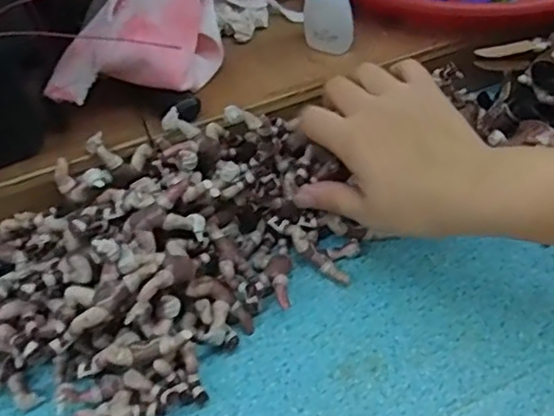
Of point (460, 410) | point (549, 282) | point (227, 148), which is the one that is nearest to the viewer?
point (460, 410)

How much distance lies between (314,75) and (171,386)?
216 mm

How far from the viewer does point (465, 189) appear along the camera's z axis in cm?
30.7

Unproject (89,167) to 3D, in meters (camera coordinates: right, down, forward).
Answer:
(-0.113, -0.026, 0.402)

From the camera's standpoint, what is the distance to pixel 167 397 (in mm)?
342

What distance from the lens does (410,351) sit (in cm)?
36.4

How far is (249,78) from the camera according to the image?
43.6 centimetres

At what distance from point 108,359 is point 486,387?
0.666 ft

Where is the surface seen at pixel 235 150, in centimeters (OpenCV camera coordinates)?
(-2.7, -3.8, 41.6)

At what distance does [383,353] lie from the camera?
1.198 feet

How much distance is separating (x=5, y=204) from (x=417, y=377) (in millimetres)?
268

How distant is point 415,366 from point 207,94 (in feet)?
0.716

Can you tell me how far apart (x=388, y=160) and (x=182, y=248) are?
125mm

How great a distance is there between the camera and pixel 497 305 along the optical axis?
375mm

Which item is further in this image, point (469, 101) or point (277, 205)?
point (469, 101)

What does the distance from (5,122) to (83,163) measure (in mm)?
53

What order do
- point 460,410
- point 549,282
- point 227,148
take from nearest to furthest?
1. point 460,410
2. point 549,282
3. point 227,148

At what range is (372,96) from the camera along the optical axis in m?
0.366

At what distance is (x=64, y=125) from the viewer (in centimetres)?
42.4

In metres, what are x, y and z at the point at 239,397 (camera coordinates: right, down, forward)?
(-0.019, 0.103, 0.360)

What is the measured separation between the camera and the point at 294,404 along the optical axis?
0.354 metres

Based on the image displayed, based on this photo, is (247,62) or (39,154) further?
(247,62)
